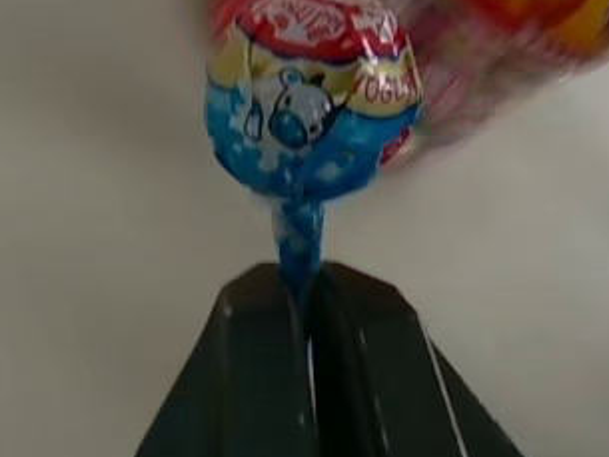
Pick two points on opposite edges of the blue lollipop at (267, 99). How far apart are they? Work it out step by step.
Real size ≈ 2.5 cm
Endpoints: (209, 60), (374, 173)
Size in the image = √((374 - 209)² + (173 - 60)²) = 200 px
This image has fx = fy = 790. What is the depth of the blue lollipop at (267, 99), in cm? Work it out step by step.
Depth = focal length × real size / size in the image = 790 × 2.5 / 200 = 9.9 cm
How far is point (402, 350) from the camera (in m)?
0.08
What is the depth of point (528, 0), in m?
0.20
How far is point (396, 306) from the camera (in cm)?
8.7
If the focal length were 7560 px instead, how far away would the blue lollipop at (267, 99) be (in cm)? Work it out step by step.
Depth = focal length × real size / size in the image = 7560 × 2.5 / 200 = 94.5 cm
